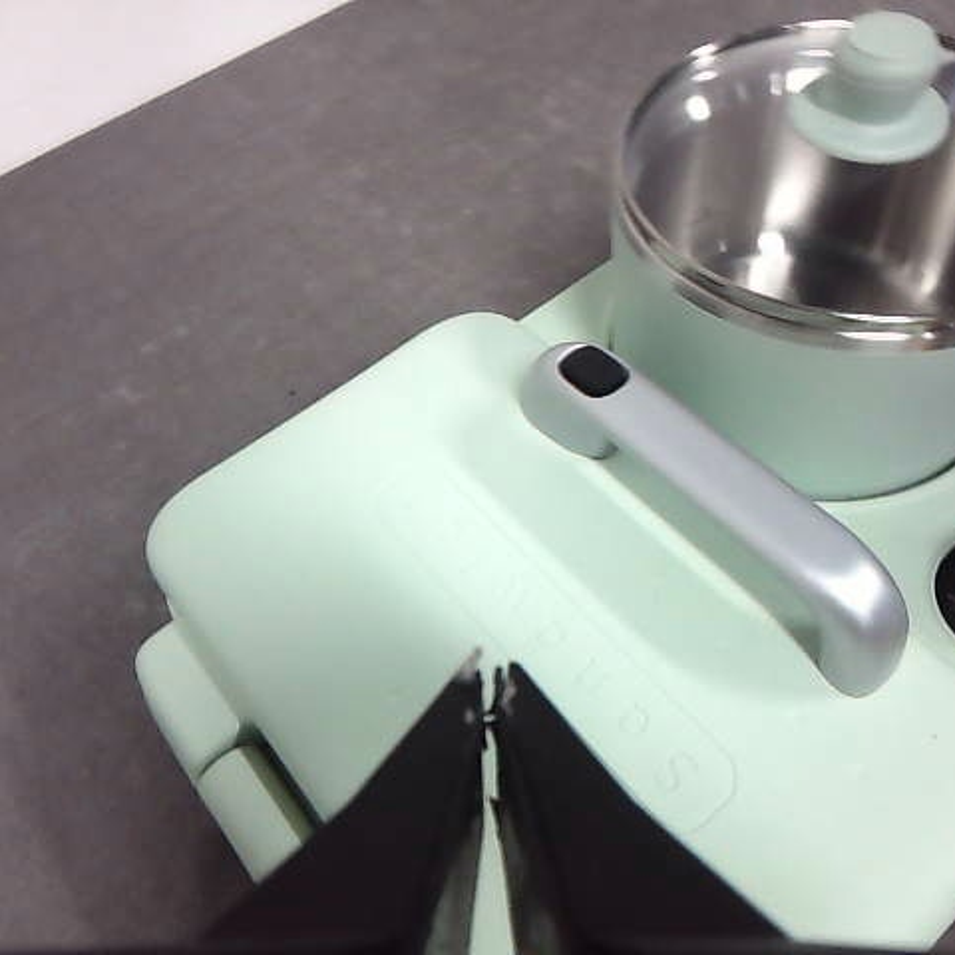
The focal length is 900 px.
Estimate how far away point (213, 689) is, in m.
0.286
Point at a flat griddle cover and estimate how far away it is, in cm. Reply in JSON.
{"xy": [414, 597], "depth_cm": 28.7}
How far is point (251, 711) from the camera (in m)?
0.277
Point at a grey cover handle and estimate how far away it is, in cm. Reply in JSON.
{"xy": [725, 518], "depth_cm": 25.5}
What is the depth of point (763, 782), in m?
0.244
